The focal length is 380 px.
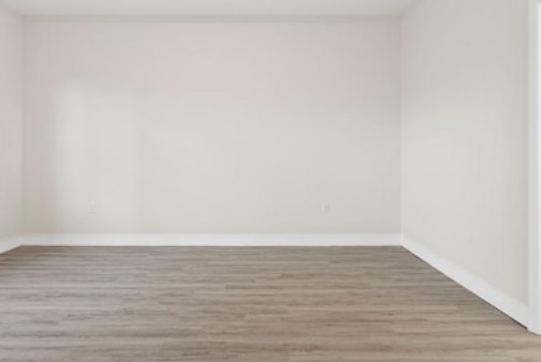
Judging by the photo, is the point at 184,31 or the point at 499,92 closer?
the point at 499,92

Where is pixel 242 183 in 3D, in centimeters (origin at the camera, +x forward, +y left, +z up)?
(489, 37, -1)

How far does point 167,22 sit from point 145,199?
7.39 ft

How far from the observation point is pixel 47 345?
8.03 feet

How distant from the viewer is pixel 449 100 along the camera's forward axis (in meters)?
3.69

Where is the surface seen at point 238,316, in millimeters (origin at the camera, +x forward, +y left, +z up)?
(2883, 240, -963)

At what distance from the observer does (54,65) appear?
465cm

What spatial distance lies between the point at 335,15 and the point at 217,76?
5.42ft

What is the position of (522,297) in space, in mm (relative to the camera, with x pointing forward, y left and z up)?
(2827, -1737, -790)

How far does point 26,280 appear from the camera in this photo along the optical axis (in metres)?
3.58

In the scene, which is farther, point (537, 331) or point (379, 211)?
point (379, 211)

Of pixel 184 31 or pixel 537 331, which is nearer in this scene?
pixel 537 331

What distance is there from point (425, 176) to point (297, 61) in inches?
80.6

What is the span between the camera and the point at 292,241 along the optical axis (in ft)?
16.3

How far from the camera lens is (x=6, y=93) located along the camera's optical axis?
4377mm

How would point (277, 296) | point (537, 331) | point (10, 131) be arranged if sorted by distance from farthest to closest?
1. point (10, 131)
2. point (277, 296)
3. point (537, 331)

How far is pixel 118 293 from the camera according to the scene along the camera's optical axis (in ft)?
10.8

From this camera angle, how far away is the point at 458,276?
367cm

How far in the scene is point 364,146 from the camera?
4.93 meters

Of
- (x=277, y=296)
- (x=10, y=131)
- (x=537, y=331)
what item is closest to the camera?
(x=537, y=331)

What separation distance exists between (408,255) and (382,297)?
1.42 metres

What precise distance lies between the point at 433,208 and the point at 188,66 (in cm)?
329

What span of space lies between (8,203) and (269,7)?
3881 mm
